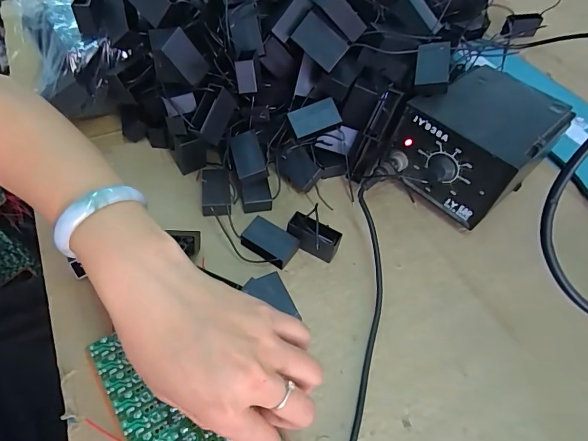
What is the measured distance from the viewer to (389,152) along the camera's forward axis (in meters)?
0.411

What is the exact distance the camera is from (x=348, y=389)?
30.3 centimetres

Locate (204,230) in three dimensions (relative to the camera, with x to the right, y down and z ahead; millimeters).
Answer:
(-88, 10, 373)

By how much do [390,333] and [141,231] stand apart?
0.219 metres

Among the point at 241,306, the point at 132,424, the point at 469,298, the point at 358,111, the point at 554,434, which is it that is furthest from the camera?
the point at 358,111

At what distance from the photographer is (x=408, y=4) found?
39.7 centimetres

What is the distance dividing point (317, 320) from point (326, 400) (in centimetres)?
6.4

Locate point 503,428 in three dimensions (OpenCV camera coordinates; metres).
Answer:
(0.153, 0.153, 0.302)

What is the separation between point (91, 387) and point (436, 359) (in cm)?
27.1

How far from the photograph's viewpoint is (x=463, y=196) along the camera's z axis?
0.380m

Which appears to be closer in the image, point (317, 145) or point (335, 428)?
point (335, 428)

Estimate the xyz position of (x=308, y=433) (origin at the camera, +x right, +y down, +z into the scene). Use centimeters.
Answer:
(1.0, 15.3, 28.2)

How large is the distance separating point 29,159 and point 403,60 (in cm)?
33.3

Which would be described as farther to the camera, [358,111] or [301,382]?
[358,111]

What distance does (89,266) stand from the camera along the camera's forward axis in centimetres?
21.4

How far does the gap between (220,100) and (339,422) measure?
0.927 ft

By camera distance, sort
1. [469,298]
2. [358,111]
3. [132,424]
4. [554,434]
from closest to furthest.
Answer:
[132,424], [554,434], [469,298], [358,111]

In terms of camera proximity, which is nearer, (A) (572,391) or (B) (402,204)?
(A) (572,391)

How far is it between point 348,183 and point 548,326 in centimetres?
21.5

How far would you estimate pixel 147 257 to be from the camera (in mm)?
215

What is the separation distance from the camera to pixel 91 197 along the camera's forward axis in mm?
225

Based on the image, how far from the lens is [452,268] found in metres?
0.377

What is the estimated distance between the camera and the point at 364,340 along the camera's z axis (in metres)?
0.328
